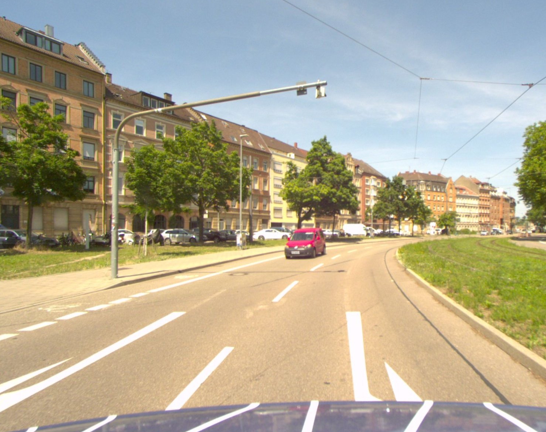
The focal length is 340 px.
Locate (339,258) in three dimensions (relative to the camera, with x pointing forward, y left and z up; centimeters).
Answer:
(1892, -393, -246)

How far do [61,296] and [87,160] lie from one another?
3315 cm

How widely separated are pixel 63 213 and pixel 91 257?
66.6 ft

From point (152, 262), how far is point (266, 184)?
43.3 meters

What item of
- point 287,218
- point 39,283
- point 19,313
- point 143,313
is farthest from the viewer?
point 287,218

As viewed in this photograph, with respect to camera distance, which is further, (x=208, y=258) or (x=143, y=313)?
(x=208, y=258)

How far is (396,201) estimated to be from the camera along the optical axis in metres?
54.9

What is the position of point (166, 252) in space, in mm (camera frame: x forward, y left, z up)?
(23789, 6934, -2514)

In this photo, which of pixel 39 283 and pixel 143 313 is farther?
pixel 39 283

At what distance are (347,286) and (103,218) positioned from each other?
36.5m

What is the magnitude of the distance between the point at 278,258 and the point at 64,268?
1073cm

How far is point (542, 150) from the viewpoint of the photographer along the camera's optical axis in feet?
122

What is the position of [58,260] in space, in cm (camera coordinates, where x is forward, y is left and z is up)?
(1845, 1055, -230)

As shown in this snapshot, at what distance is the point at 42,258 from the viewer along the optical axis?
18.9 metres

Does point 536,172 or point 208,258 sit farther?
point 536,172

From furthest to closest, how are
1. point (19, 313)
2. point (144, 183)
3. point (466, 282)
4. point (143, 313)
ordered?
1. point (144, 183)
2. point (466, 282)
3. point (19, 313)
4. point (143, 313)

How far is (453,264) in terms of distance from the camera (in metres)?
12.9

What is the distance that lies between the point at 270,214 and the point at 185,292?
164ft

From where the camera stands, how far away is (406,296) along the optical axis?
25.3 feet

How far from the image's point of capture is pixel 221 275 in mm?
13555

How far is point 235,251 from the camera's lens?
973 inches

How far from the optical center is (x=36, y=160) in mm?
20044

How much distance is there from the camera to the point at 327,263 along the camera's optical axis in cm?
1609
